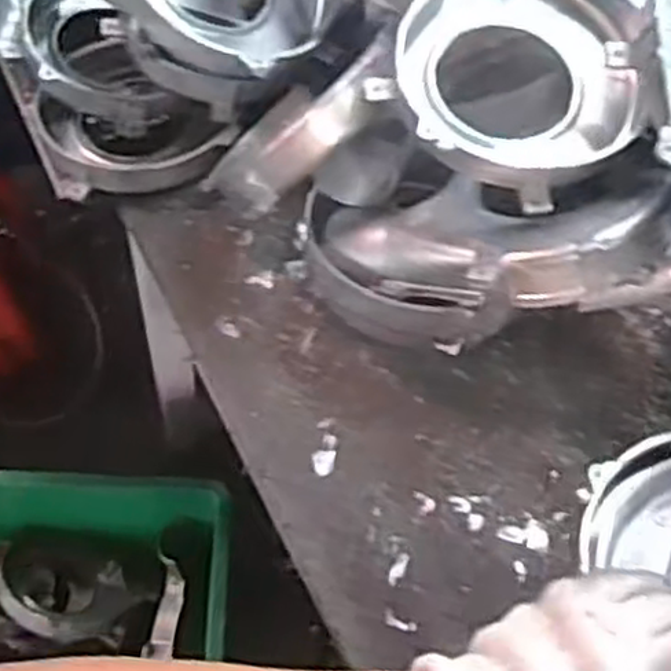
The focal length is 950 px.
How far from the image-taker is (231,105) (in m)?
0.641

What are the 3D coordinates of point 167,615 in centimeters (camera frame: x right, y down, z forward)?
(-18.8, 30.4, 107.6)

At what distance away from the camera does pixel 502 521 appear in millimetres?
550

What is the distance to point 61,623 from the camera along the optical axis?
1025 millimetres

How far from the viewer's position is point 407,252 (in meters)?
0.537

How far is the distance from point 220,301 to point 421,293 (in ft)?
0.458

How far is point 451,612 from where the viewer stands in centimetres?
52.8

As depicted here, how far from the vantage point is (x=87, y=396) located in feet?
4.096

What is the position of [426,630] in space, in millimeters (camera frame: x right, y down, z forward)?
(47, 153, 522)

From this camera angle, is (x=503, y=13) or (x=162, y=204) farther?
(x=162, y=204)

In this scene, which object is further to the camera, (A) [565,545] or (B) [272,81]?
(B) [272,81]

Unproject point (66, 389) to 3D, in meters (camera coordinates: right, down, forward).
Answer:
(-0.356, 0.068, 1.252)

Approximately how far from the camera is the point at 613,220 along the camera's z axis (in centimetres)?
49.8

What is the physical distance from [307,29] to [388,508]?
33.4 cm

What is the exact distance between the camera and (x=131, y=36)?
2.073ft

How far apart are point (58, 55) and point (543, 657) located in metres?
0.503

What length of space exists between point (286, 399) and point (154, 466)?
2.338 ft

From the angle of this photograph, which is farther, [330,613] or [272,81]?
[272,81]

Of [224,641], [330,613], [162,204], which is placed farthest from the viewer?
[224,641]

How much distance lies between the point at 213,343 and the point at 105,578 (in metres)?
0.621

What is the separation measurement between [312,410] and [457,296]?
0.364 ft

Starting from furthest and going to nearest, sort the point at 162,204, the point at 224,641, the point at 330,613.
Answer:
the point at 224,641
the point at 162,204
the point at 330,613

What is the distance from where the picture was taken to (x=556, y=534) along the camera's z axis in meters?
0.547
